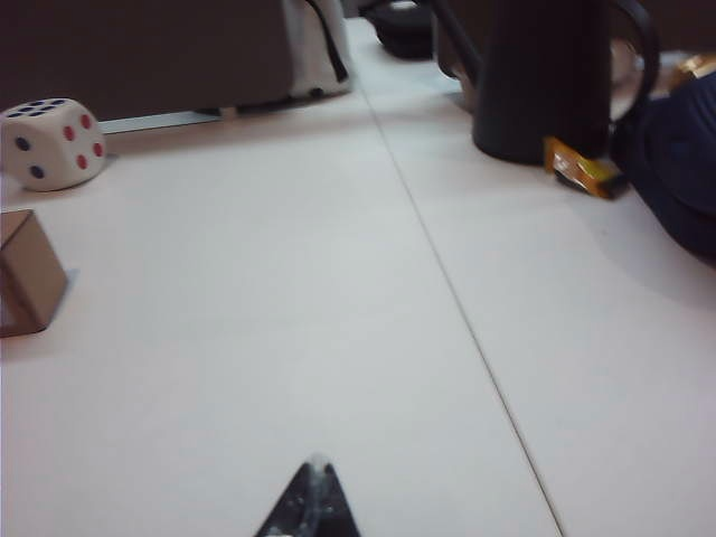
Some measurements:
<question>Looking at this photo, is the black jug at (543, 73) or the point at (412, 128) farther from where the picture was taken?</question>
<answer>point at (412, 128)</answer>
<question>am i right that the point at (351, 177) is further from camera than the point at (632, 290)</question>
<answer>yes</answer>
<question>At what distance from the camera does the point at (54, 229) appear? I need it in m. No need to be exact. Just the number.</question>
<answer>0.49</answer>
<question>Please compare the point at (288, 35) and the point at (416, 439) and say which is nearer to the camera.</question>
<answer>point at (416, 439)</answer>
<question>Can you estimate how far the black jug at (543, 73) is from the point at (416, 439)? I need it in m. No need to be exact. Just the number.</question>
<answer>0.38</answer>
<question>Tell me how far it is between the point at (512, 429) and the point at (54, 229). I need it in m. No need to be exact. Just the number.</question>
<answer>0.45</answer>
<question>From the camera, how far is the point at (512, 429)? I need it in m. No need to be exact. Just the number.</question>
<answer>0.27</answer>
